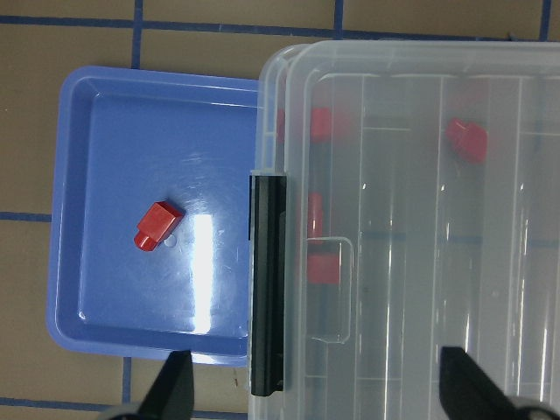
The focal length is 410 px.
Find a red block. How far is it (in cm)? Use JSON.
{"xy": [158, 224], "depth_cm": 45.9}
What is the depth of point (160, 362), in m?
0.496
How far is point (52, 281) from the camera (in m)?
0.465
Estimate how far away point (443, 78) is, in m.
0.329
